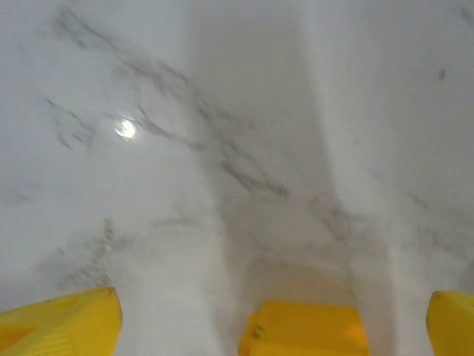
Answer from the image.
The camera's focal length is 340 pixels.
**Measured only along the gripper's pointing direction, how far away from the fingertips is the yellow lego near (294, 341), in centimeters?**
0.6 cm

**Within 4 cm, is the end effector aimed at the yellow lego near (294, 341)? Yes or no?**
Yes

